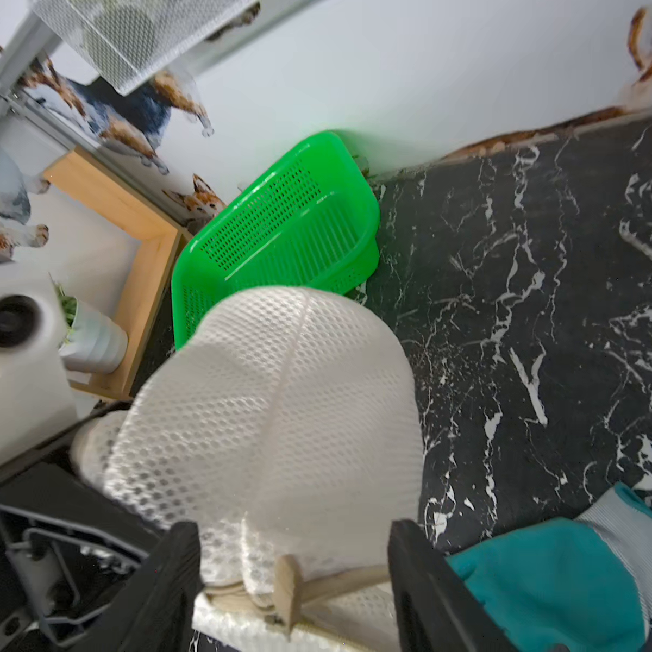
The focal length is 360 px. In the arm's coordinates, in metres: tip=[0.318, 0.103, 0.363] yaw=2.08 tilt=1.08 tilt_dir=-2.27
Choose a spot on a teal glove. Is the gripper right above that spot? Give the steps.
Teal glove: pixel (569, 582)
Going straight down, the gripper lands at: (499, 547)
Gap right in the image ≈ 0.047 m
Gap up in the image ≈ -0.024 m
Image right, in the arm's axes = (cos(yaw), sin(yaw)) = (cos(2.08), sin(2.08)) = (-0.487, 0.873)
Image up, in the arm's axes = (-sin(yaw), cos(yaw)) = (-0.873, -0.487)
Move = gap right × image right + gap up × image up = 0.047 × (-0.487, 0.873) + (-0.024) × (-0.873, -0.487) = (-0.002, 0.053) m
New position = tip + move = (0.318, 0.103) + (-0.002, 0.053) = (0.316, 0.156) m
Length of the move = √((-0.002)² + 0.053²) = 0.053 m
Lined up (within 0.02 m)? 0.053 ≥ 0.02, so no
